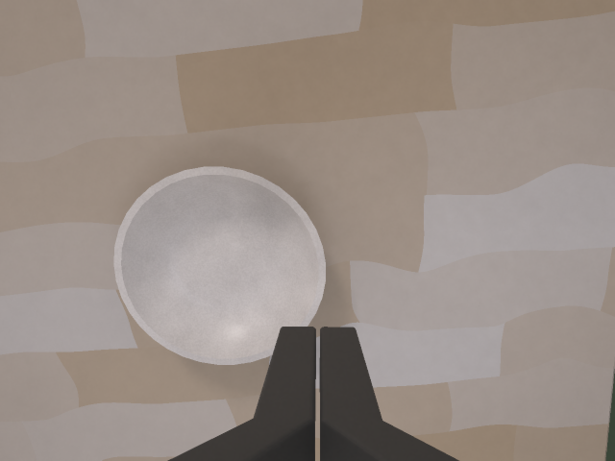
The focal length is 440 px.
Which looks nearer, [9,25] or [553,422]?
[9,25]

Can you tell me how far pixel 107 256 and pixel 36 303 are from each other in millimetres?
43

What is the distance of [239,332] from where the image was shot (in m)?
0.199

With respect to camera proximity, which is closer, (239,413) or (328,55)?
(328,55)

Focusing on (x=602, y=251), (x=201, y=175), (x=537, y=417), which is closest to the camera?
(x=201, y=175)

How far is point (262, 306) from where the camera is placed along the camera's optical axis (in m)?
0.201

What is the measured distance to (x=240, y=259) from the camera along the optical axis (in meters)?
0.195

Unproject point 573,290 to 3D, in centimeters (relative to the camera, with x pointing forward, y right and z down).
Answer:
(20.2, 12.2, 2.8)

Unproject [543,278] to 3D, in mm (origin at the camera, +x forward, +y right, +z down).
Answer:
(201, 107, 22)

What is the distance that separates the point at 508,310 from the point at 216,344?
13.5 centimetres

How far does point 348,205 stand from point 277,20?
0.260ft

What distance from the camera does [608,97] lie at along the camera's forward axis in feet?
0.586

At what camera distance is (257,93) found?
179 millimetres

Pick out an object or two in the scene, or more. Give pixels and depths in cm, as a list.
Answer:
- bowl [218, 264]: 19.6 cm

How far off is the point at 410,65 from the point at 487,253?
8.8 cm

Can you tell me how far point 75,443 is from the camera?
22.9 centimetres

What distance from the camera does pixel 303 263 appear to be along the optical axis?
189 mm

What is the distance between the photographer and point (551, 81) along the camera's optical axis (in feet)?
0.581
